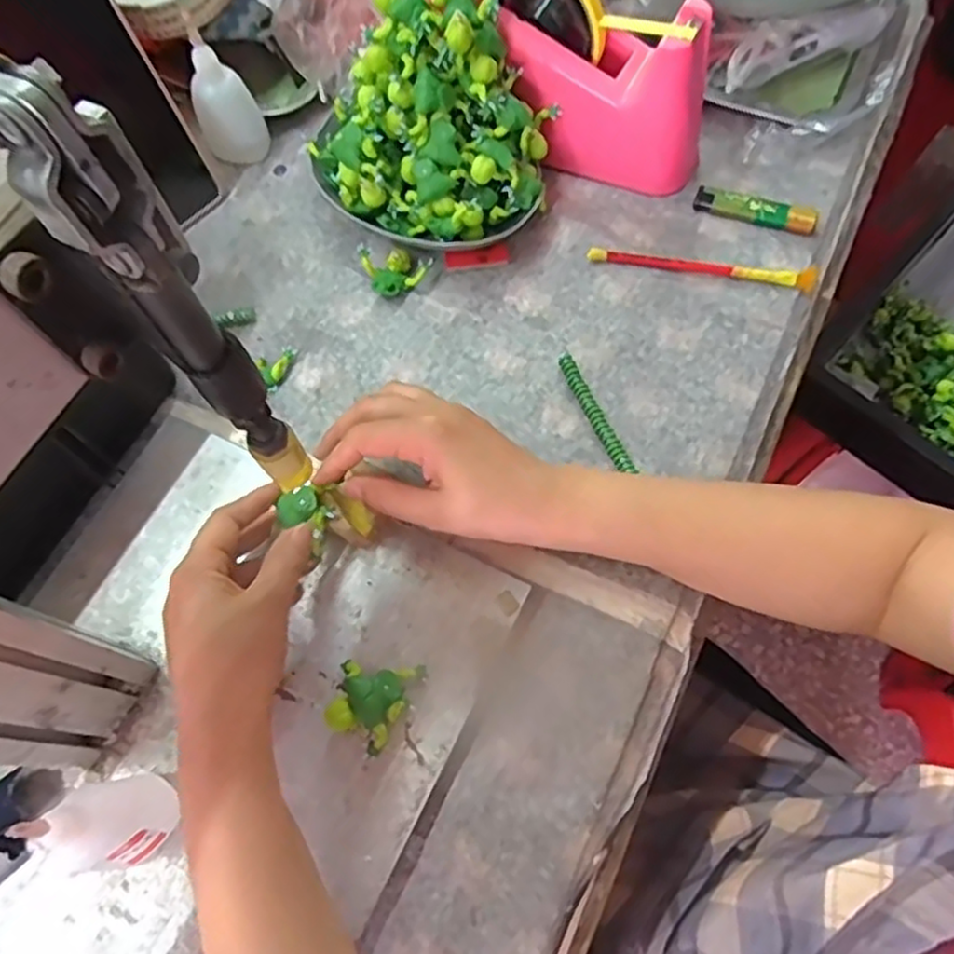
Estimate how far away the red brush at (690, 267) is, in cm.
47.4
